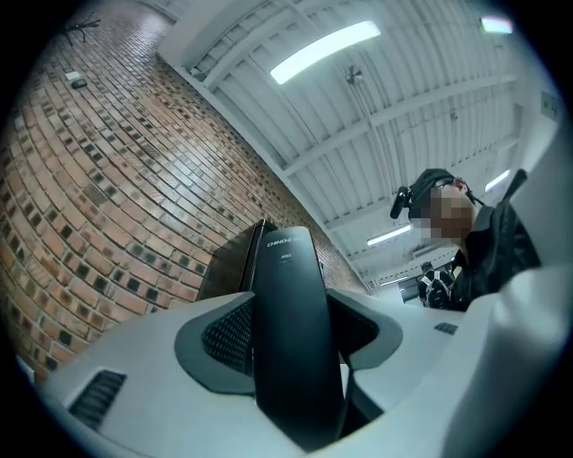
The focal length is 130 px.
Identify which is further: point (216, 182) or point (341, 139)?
point (341, 139)

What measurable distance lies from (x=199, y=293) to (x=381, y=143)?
2603mm

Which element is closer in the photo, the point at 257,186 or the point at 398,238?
the point at 257,186

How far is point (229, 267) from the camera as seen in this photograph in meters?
0.41

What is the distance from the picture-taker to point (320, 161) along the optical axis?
6.178ft

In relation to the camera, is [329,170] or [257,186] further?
[329,170]

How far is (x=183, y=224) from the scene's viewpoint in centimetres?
53.8

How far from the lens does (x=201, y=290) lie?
0.47 metres

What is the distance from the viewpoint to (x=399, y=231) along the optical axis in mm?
2203

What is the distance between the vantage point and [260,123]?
1.51 m

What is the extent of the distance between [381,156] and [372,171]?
1.188ft

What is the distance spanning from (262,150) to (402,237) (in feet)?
12.48

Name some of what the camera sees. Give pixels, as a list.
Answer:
- brick wall (108,178)
- black handset (292,331)

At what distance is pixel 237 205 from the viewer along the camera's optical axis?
89.5cm

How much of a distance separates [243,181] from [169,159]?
22.61 inches

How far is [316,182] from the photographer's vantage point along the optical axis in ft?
7.08

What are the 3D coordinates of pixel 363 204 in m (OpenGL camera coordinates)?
(1.455, 0.444, -2.417)

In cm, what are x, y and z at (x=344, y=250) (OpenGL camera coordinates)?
(156.5, -66.9, -359.0)
